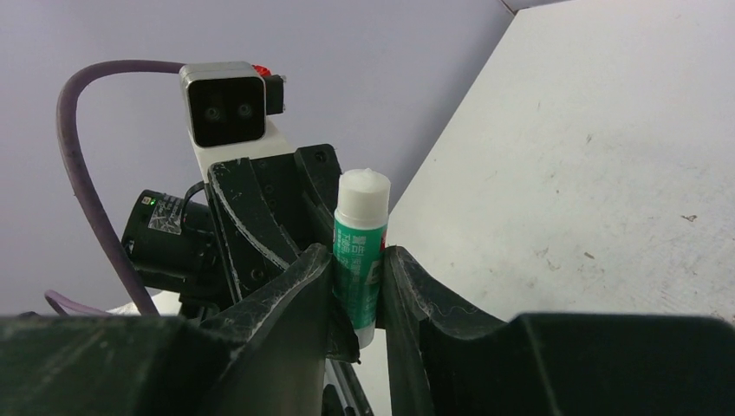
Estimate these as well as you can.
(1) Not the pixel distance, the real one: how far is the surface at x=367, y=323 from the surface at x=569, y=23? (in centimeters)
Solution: My estimate is 63.5 centimeters.
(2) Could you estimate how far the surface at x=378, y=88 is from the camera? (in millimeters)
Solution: Estimated at 705 millimeters.
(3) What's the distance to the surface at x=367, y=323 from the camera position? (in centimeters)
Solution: The depth is 14.5 centimeters.
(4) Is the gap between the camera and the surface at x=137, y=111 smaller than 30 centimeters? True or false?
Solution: false
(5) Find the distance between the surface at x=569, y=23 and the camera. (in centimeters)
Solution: It's about 58.2 centimeters away.
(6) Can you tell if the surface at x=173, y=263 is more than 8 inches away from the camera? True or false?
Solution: true
